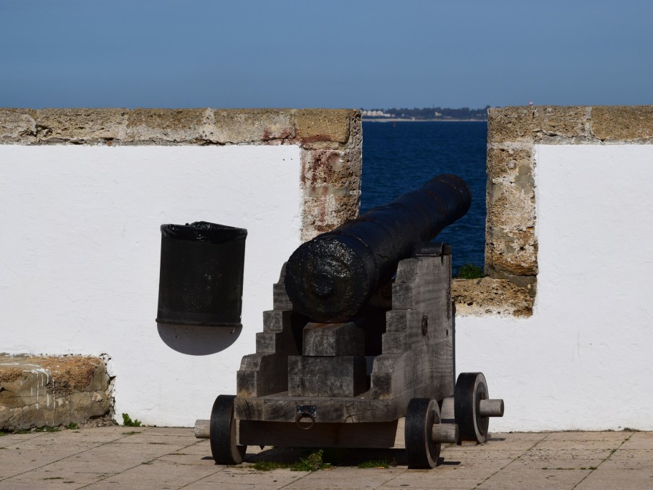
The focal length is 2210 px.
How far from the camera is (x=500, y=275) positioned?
13741mm

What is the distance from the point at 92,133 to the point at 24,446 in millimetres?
2516

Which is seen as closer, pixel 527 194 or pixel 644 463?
pixel 644 463

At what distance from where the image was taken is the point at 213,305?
13.8 metres

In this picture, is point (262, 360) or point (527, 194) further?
point (527, 194)

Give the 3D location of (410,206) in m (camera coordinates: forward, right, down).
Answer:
(12.60, 0.48, -0.22)

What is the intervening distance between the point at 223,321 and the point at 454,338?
57.3 inches

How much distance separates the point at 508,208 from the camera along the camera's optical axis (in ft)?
44.6

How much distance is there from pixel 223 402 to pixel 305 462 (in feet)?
1.74

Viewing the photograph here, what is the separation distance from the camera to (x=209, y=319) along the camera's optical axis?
45.2 feet

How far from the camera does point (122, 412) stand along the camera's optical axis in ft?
47.6

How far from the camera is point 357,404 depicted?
10.8 meters

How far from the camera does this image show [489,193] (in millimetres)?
13859

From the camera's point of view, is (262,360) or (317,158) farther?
(317,158)

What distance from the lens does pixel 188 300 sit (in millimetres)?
13766

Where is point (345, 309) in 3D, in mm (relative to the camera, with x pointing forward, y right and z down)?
(11016, 93, 322)

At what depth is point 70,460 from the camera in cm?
1204

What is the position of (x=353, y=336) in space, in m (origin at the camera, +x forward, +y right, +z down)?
(11.16, 0.13, 0.46)

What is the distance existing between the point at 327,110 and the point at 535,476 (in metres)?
3.80

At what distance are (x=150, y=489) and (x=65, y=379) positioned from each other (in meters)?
3.36
